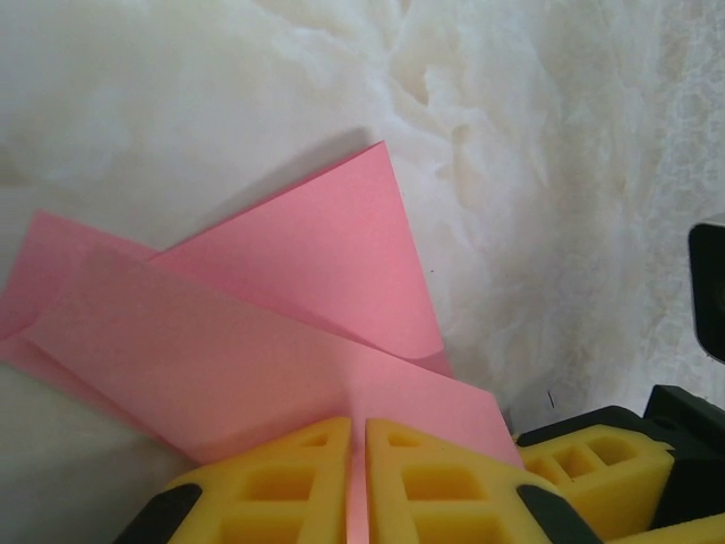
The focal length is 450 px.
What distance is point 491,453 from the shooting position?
0.119 meters

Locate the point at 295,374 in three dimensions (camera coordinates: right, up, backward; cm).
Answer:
(-1.2, -1.9, -8.6)

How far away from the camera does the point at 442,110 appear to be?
0.114 m

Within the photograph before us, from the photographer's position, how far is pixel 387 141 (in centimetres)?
10.1

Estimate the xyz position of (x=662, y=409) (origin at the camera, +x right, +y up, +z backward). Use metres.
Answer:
(0.088, -0.038, -0.127)

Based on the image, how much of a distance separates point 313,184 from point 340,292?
2.3cm

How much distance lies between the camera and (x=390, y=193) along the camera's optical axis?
100 mm

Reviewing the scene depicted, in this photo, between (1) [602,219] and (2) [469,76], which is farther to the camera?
(1) [602,219]

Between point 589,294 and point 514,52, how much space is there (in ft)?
0.355

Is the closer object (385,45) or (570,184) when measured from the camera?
(385,45)

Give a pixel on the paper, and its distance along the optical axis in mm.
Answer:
(283, 306), 84 mm

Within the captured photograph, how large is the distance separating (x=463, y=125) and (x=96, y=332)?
0.331 ft

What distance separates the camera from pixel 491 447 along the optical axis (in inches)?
4.74

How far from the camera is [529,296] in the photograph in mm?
154

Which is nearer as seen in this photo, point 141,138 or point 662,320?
point 141,138

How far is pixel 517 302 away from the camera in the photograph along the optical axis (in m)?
0.148

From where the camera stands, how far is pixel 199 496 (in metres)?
0.061

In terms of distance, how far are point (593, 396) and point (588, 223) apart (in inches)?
3.15
